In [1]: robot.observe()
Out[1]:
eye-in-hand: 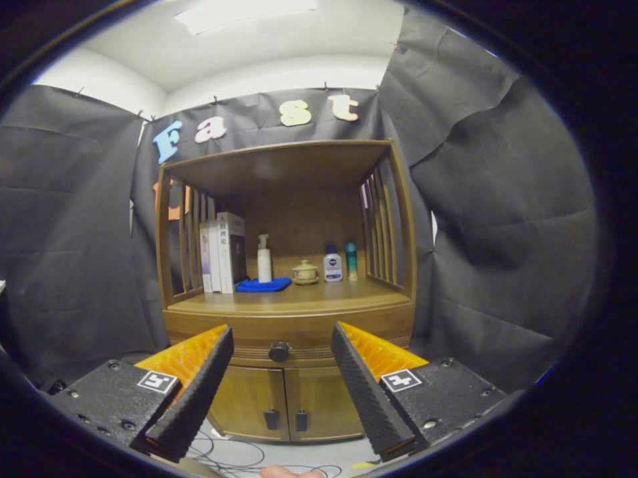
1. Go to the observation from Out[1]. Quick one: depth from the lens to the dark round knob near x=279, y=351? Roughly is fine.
13in
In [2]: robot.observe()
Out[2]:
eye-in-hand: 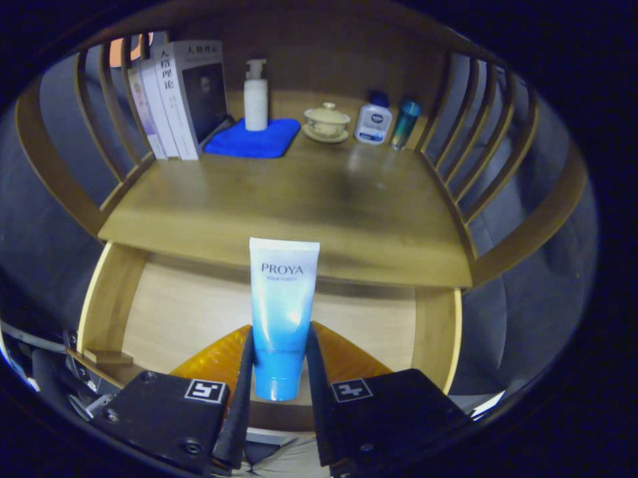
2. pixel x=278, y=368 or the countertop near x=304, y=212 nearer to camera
pixel x=278, y=368
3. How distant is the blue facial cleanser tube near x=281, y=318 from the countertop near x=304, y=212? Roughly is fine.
6in
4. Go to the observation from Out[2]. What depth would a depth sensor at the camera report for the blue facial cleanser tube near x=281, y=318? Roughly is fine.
5in
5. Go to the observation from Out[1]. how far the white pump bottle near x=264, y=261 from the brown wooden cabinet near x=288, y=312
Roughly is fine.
13in
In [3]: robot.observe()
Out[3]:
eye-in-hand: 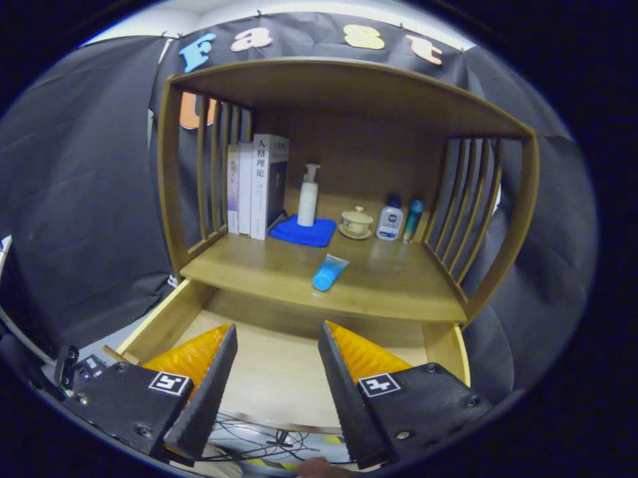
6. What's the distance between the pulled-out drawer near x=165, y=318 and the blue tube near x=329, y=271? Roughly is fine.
11in
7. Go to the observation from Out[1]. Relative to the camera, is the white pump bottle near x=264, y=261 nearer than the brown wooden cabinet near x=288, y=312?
nope
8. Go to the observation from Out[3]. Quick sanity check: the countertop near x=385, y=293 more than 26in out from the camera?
nope
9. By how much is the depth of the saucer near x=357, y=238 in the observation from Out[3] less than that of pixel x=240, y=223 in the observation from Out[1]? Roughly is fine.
7in
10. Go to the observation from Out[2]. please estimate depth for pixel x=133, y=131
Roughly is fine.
7in
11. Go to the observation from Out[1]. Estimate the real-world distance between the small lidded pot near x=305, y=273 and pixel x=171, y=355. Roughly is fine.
24in
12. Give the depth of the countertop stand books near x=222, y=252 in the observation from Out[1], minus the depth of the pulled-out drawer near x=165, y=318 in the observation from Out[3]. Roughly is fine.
13in
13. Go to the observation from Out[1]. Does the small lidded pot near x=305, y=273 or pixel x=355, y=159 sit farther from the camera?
the small lidded pot near x=305, y=273
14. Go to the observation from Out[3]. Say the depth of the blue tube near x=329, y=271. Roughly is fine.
14in
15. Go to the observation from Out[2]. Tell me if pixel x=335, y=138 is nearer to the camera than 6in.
nope
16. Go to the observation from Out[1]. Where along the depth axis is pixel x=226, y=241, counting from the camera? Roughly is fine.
23in
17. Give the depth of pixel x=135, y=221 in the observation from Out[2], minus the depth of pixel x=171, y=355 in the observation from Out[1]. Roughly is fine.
5in
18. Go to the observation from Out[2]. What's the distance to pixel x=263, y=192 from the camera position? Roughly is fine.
10in
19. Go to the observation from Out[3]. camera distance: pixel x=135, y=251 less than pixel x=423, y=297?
nope
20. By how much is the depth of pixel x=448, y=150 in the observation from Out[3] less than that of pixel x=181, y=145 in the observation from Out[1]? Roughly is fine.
19in
